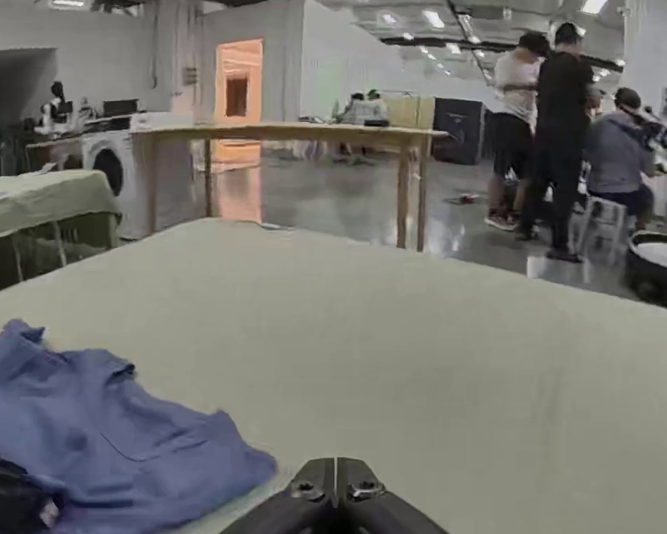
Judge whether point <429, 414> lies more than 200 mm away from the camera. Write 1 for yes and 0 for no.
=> 1
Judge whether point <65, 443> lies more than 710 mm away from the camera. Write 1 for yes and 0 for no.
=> 0
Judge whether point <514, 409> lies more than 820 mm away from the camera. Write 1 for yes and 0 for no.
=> 0
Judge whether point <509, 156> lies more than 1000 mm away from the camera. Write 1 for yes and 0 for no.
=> 1
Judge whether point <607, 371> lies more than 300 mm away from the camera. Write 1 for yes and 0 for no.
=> 1
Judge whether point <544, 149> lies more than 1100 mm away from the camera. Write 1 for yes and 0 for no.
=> 1
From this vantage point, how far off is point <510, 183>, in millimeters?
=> 3014 mm
